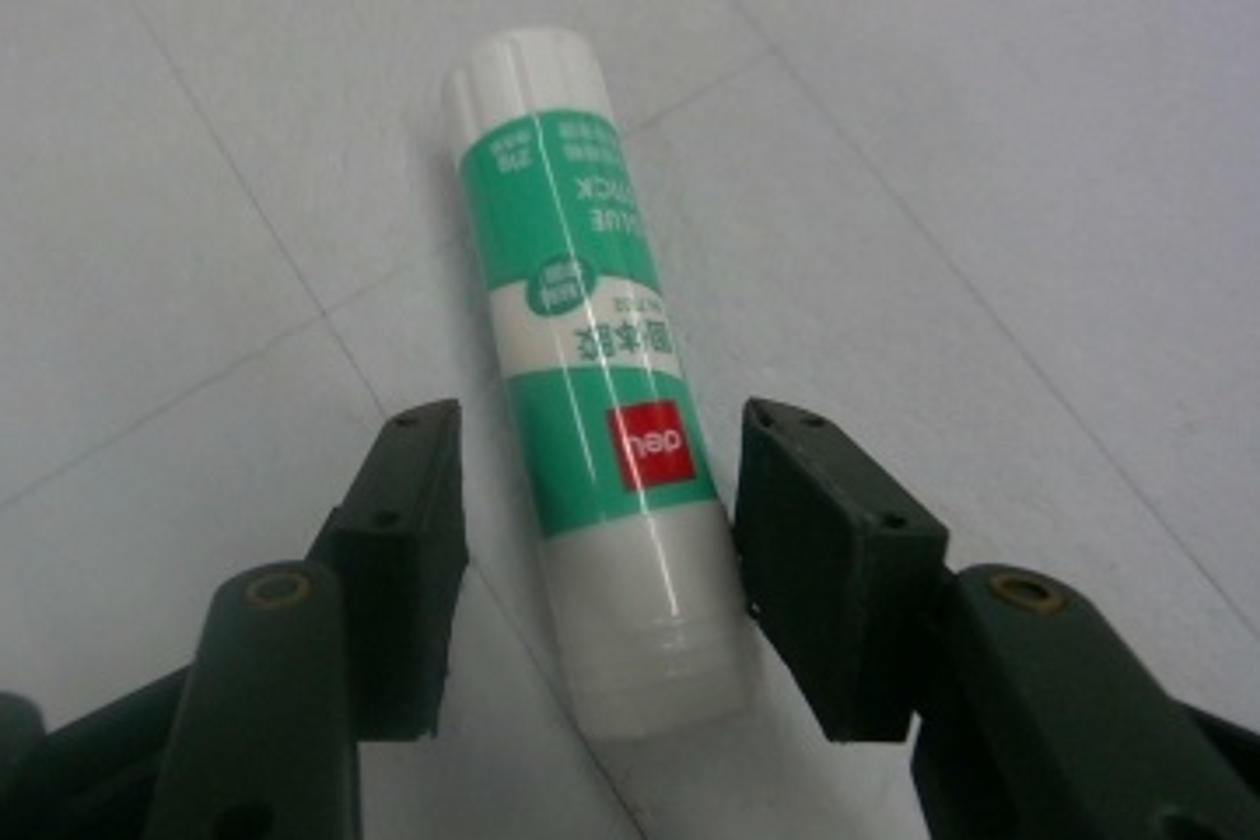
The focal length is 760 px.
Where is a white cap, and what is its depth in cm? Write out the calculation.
Pixel: (526, 71)
Edges: (444, 107), (596, 65)
Size in the image = √((596 - 444)² + (107 - 65)²) = 158 px
Actual size ≈ 2.2 cm
Depth = focal length · actual size / size in the image = 760 · 2.2 / 158 = 10.6 cm
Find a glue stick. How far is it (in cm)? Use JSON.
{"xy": [635, 551], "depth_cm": 9.9}
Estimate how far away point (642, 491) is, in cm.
10.0
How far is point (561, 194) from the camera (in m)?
0.107
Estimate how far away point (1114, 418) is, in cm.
12.1
